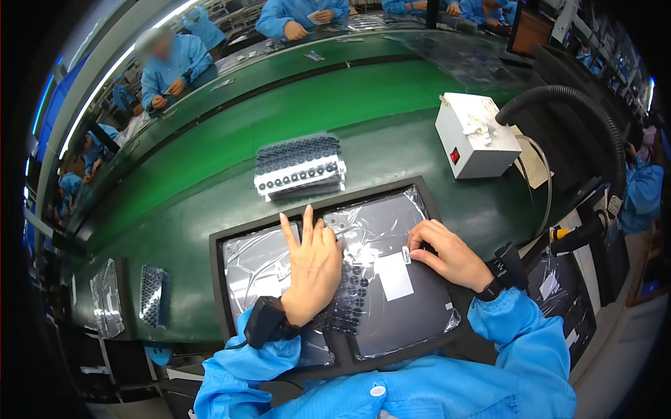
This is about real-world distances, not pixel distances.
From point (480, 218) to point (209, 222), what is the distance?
1.906 feet

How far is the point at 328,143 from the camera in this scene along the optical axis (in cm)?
40.1

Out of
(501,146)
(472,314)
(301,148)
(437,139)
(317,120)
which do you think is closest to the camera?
(472,314)

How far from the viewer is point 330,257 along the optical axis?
0.948 ft

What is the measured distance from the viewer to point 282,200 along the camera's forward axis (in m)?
0.430

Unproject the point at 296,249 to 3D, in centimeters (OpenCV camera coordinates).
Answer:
(-7.9, 5.2, 30.1)

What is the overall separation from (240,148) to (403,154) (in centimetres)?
41.6

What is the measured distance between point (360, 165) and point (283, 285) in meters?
0.276

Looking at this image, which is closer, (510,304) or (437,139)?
(510,304)

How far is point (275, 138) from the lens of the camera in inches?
19.71

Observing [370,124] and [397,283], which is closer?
[397,283]

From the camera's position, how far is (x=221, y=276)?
0.338 meters

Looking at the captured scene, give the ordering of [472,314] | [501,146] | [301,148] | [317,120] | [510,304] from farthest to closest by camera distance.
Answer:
1. [317,120]
2. [301,148]
3. [501,146]
4. [472,314]
5. [510,304]

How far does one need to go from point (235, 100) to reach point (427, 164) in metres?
0.658

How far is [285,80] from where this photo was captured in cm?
59.6

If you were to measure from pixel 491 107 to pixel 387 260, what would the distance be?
15.24 inches

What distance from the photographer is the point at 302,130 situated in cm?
49.7

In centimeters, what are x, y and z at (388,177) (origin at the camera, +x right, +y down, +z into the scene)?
(7.4, -7.1, 41.7)

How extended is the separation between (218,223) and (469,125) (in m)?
0.543

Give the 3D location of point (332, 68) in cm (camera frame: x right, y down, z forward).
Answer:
(-6.2, -48.2, 60.0)

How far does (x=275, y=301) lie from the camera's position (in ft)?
0.752

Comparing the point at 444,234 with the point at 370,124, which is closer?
the point at 444,234

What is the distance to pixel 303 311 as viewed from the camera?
0.253 metres
